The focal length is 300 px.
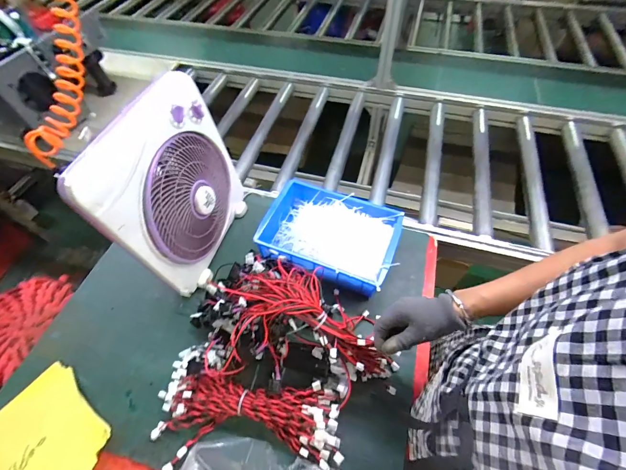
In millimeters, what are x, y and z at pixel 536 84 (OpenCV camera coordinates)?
(982, -658, 1331)

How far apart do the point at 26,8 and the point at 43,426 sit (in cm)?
207.2

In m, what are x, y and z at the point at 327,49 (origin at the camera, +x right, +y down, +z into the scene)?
(0.069, -0.885, 1.448)

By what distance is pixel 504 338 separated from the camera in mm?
333

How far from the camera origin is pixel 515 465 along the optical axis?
22.7cm

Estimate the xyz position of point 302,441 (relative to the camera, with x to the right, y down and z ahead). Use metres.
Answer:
(-0.018, 0.346, 0.510)

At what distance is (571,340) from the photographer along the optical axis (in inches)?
8.71

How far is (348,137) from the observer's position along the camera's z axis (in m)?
1.093

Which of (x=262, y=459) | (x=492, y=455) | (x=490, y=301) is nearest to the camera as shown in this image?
(x=492, y=455)

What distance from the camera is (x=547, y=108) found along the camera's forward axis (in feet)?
3.669

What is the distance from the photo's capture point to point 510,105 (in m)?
1.160

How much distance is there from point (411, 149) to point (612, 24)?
140.3cm

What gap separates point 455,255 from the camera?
32.59 inches

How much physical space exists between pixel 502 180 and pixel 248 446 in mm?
1984

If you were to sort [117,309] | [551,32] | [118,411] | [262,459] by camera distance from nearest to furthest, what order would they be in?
[262,459]
[118,411]
[117,309]
[551,32]

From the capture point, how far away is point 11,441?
531 millimetres

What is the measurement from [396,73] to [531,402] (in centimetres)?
142.7

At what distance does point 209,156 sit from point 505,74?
1.356 metres

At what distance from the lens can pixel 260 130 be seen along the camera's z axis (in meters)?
1.126

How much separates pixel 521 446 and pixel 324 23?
2578mm

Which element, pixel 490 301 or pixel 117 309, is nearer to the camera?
pixel 490 301

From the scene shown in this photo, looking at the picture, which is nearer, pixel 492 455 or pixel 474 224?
pixel 492 455

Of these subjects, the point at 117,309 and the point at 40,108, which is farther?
the point at 40,108
